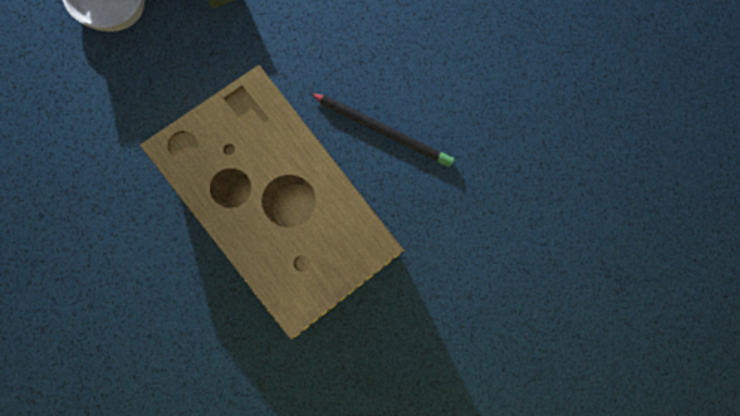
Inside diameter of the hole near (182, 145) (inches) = 0.8
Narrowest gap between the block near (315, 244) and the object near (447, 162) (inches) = 0.9
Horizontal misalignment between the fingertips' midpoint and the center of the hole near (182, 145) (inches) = 7.5
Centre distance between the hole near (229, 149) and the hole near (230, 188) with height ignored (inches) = 1.1
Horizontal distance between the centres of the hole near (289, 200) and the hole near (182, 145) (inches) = 3.3
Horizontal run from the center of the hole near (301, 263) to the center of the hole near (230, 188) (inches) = 2.9
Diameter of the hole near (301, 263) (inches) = 0.4
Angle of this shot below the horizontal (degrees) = 82
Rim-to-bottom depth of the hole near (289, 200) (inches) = 1.4
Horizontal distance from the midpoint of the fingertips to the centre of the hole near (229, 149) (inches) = 6.7
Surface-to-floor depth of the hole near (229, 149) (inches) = 0.2
